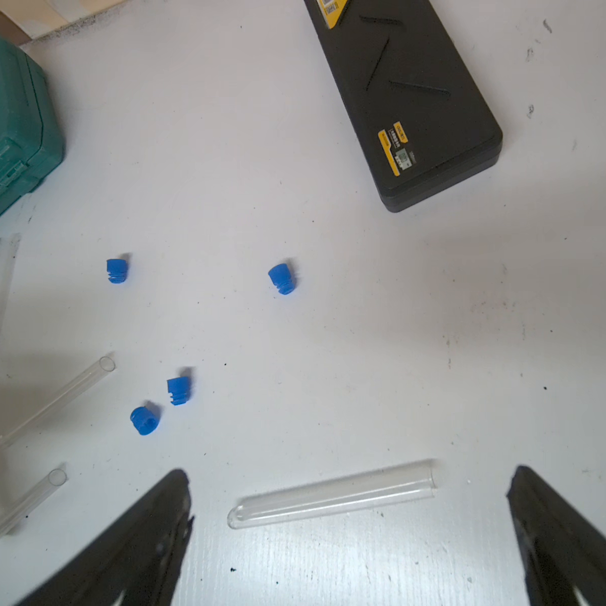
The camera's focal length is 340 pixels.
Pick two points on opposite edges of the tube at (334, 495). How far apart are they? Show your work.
Actual size: about 15.5 cm
Opposite edges: (227, 515), (432, 477)
Size in pixels = sqrt((432 - 227)^2 + (515 - 477)^2) = 208 px
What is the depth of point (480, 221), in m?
0.249
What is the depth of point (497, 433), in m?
0.216
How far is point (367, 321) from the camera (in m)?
0.257
